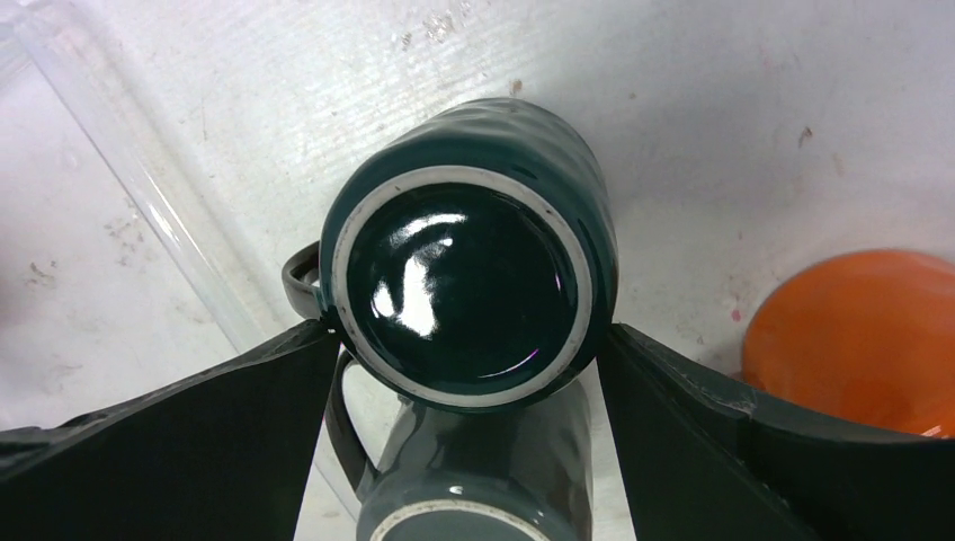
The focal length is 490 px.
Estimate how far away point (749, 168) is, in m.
0.183
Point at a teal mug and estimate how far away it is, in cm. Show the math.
Position in the image: (462, 265)
Edges: (366, 161), (593, 354)
Apparent span = sqrt((593 - 366)^2 + (354 - 161)^2) = 298 px
Real span ≈ 7.6 cm
Distance from the camera = focal length * real span / apparent span = 490 * 7.6 / 298 = 12.5 cm
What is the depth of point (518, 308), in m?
0.123
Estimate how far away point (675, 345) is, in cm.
21.4
